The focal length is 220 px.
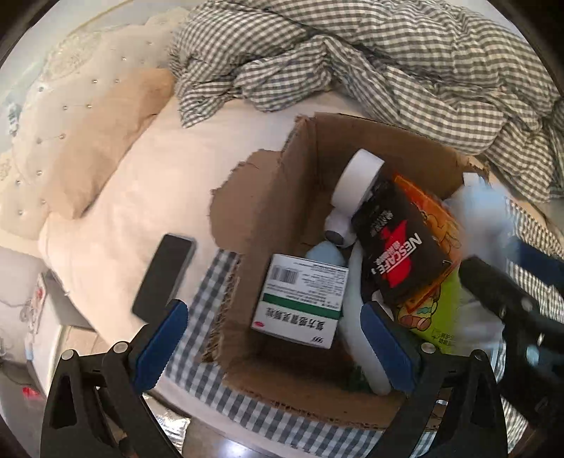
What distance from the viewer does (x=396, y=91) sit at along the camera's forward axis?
293 millimetres

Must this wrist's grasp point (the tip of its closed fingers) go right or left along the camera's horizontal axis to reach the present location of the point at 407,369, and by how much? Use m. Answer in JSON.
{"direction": "right", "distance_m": 0.049}

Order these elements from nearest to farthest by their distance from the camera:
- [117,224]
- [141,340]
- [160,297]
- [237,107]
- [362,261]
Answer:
[141,340] → [362,261] → [160,297] → [117,224] → [237,107]

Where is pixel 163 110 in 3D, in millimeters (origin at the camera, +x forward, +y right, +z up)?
(530, -350, 411)

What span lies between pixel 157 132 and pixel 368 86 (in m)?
0.530

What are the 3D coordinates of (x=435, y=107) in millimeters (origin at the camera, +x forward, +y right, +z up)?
(263, 300, 248)

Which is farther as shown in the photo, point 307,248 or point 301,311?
point 307,248

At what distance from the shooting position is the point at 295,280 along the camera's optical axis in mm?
180

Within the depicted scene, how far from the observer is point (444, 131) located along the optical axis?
0.272 meters

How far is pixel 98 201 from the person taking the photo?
1.314 feet

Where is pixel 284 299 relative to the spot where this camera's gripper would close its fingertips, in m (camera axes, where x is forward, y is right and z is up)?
(0.046, 0.008, -0.014)

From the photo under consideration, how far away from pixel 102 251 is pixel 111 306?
0.406ft

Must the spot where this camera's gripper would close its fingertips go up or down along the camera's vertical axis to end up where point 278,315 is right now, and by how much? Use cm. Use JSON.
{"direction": "down", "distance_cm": 2.7}

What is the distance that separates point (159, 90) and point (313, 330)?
80.0 cm

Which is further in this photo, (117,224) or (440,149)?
(117,224)

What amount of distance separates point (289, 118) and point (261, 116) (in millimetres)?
66

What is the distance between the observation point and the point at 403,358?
6.3cm

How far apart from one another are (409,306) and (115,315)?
0.423 metres

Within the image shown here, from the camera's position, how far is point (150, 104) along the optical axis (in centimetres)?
51.4

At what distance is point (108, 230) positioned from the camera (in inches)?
14.05

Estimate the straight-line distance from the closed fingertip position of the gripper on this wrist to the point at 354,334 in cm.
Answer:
9.8

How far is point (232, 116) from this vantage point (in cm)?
44.9

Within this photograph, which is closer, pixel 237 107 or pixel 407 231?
pixel 407 231

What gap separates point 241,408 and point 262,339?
0.348ft

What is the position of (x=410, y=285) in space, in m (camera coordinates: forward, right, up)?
(0.165, 0.122, -0.041)

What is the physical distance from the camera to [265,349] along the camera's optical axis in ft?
0.778

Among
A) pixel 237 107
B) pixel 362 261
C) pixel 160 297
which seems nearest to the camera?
pixel 362 261
